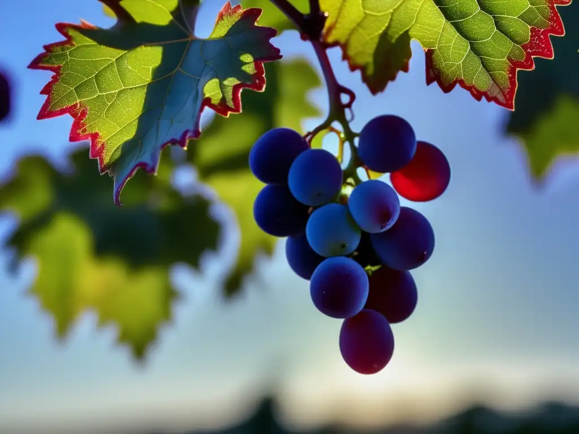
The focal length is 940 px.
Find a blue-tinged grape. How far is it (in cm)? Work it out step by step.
Pixel: (366, 342)
Edges: (365, 309), (367, 374)
Size in pixels = sqrt((367 - 365)^2 + (374 - 309)^2) = 65 px
Real size ≈ 1.7 cm
Depth = focal length * real size / size in pixels = 940 * 1.7 / 65 = 24.6 cm
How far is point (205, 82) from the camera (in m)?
0.251
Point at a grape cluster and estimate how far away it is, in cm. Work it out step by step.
Pixel: (354, 228)
Edges: (331, 153), (383, 367)
Size in pixels = sqrt((383 - 331)^2 + (367 - 153)^2) = 220 px
Real size ≈ 6.0 cm
Depth = focal length * real size / size in pixels = 940 * 6.0 / 220 = 25.6 cm
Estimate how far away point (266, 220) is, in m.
0.263
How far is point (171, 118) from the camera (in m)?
0.251
